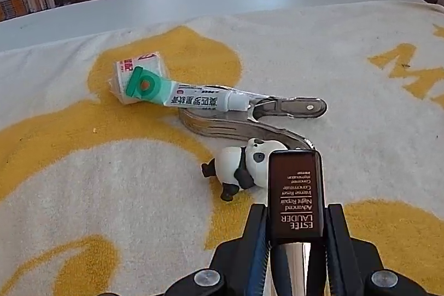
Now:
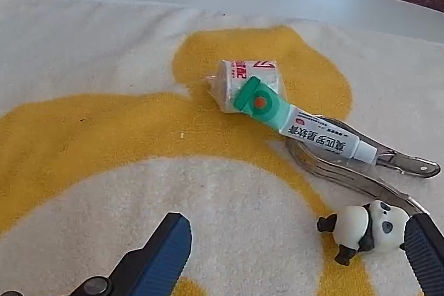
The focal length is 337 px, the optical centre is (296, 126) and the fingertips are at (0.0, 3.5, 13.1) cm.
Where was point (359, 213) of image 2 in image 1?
[232, 151]
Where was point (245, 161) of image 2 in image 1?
[145, 137]
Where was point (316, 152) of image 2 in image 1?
[199, 114]
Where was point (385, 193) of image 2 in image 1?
[267, 133]
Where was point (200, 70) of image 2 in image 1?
[109, 79]
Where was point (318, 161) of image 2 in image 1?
[204, 121]
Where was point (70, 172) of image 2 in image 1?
[13, 178]
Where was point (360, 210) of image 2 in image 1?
[234, 149]
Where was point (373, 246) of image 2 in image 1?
[250, 177]
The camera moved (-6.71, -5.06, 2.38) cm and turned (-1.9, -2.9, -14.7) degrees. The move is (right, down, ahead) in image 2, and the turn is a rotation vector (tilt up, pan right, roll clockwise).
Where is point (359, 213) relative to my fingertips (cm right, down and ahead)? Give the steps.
Match in image 1: (232, 151)
Lens distortion: small
Corrected for the turn = (232, 151) rotated by (1.9, 2.9, 14.7) degrees = (247, 125)
Parallax in x = 247 - 359 = -112 px
Pixels from centre = 247 - 296 = -49 px
Depth = (focal length · move right - pixels from centre · move ahead) / parallax = (337 · (-6.71) - (-49) · 2.38) / (-112) = (-2261.27 - (-116.62)) / (-112) = -2144.65 / (-112) = 19.1 cm
Right of the camera ≈ 3.7 cm
Down from the camera ≈ 5.1 cm
Offset = (right, down, depth) - fingertips = (3.7, 5.1, 19.1) - (0.0, 3.5, 13.1) = (3.7, 1.6, 6.0) cm
Would closing now pinch that exact spot? no
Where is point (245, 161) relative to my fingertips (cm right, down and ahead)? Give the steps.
Match in image 1: (145, 137)
Lens distortion: too large to triangulate
Depth by eye ≈ 21.9 cm
Right of the camera = (x - centre x) · depth / focal length = (245 - 296) · 21.9 / 337 = -3.3 cm
Down from the camera = (y - centre y) · depth / focal length = (161 - 126) · 21.9 / 337 = 2.3 cm
Offset = (right, down, depth) - fingertips = (-3.3, 2.3, 21.9) - (0.0, 3.5, 13.1) = (-3.3, -1.2, 8.8) cm
Would closing now pinch that exact spot? no
